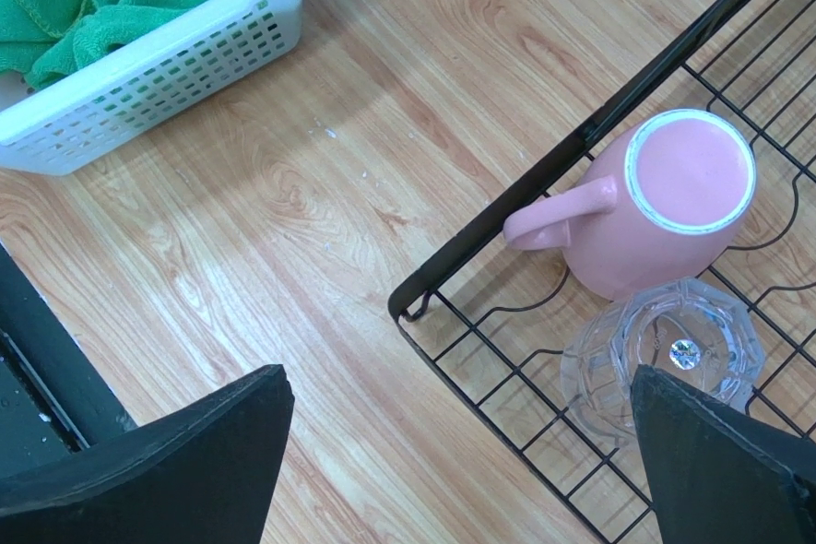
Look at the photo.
The lateral correction needed for the pink mug @ column 670, row 204 is to the right.
Measured along the approach axis, the fingertips are short of the pink mug @ column 670, row 204 by 11.6 centimetres.
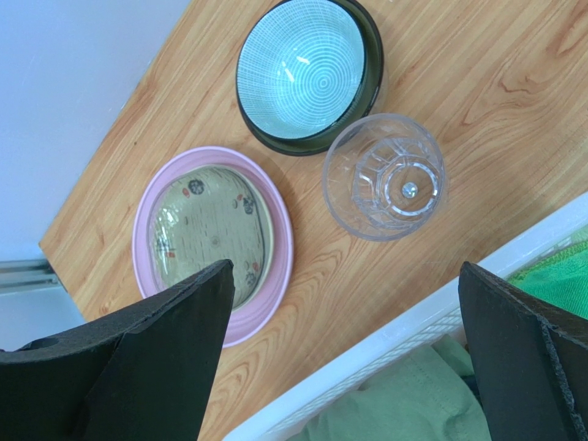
The lateral correction needed for the round teal bowl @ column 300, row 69 is to the left.
Measured along the approach axis, the fingertips are short of the round teal bowl by 25.0 centimetres.
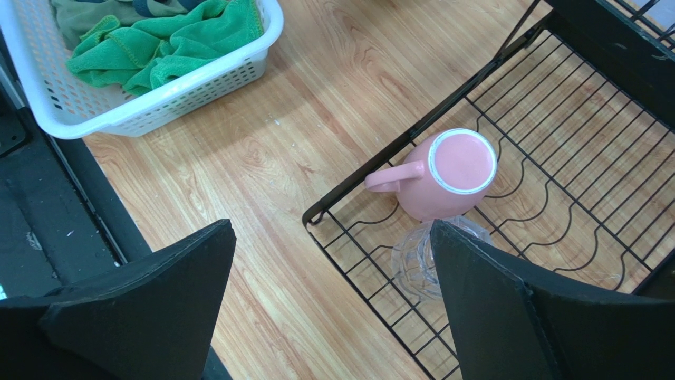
The lateral correction needed for the pink ceramic mug @ column 443, row 174 is to the right.
Measured along the approach axis, the fingertips are short of the pink ceramic mug @ column 443, row 174 by 10.7 centimetres.
